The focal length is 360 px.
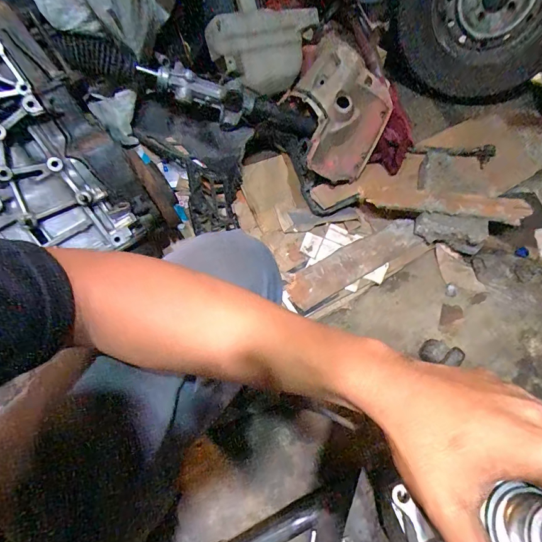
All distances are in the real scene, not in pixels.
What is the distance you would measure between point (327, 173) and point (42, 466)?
854 mm

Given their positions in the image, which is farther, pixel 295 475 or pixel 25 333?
pixel 295 475

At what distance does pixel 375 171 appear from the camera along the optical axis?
0.991 metres

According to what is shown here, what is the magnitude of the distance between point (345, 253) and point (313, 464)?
18.54 inches

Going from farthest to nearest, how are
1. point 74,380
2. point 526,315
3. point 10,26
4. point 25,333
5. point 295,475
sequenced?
point 526,315, point 295,475, point 10,26, point 74,380, point 25,333

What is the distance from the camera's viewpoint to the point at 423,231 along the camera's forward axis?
2.883 feet

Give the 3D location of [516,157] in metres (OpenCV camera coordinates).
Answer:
(0.747, -0.346, 1.059)

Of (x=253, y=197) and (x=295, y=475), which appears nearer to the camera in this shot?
(x=295, y=475)

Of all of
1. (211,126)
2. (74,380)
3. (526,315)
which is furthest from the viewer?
(211,126)

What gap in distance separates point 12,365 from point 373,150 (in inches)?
36.22

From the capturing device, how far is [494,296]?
0.870 m

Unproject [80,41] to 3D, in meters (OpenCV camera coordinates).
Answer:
(-0.388, -0.469, 0.734)

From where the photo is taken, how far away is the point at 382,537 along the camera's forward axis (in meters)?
0.313

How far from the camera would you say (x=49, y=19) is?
715mm

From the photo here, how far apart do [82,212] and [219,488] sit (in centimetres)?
57.3

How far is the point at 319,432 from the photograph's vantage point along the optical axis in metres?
0.730

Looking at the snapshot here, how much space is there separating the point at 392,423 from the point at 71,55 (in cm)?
93.4

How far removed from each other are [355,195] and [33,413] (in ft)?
2.723

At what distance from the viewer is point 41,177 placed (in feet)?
1.882

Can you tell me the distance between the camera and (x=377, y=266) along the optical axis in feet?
2.855

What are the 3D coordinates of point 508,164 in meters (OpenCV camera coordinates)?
(0.720, -0.323, 1.053)

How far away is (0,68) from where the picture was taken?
0.532 meters
